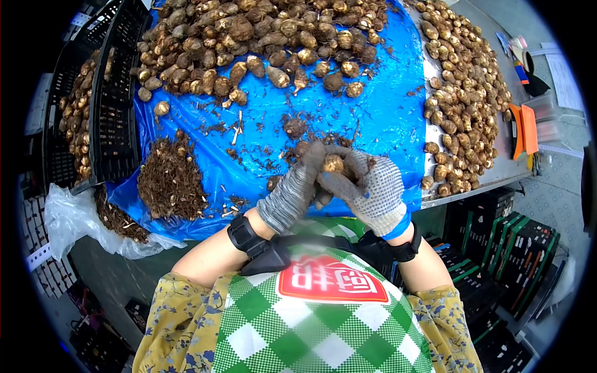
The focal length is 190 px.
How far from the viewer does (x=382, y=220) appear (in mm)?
226

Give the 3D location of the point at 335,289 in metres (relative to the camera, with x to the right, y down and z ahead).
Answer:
(0.033, 0.110, 0.187)

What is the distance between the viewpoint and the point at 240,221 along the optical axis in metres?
0.23

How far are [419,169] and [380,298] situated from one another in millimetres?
408

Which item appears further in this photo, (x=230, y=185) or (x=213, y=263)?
(x=230, y=185)

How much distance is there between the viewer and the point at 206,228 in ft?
1.42

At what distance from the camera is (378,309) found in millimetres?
162

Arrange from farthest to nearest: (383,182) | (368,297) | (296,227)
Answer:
(296,227)
(383,182)
(368,297)

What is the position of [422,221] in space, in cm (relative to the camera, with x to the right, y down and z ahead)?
(103.7, 28.7, 144.5)

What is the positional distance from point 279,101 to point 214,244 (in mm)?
341

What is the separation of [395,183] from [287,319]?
0.20m

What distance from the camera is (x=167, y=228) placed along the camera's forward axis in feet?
1.37

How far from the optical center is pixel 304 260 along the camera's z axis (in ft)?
0.77

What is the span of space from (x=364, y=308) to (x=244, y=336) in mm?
124

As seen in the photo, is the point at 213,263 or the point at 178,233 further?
the point at 178,233

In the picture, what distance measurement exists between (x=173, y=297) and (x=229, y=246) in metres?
0.11

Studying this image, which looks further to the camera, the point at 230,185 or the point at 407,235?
the point at 230,185

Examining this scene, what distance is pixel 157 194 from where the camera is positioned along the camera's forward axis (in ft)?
1.14

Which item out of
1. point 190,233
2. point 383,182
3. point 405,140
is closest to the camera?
point 383,182

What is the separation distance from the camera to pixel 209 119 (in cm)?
40.5

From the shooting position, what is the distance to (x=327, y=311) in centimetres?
16.6

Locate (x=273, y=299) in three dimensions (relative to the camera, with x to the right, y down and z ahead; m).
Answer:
(-0.033, 0.113, 0.170)

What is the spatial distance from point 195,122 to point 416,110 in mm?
594
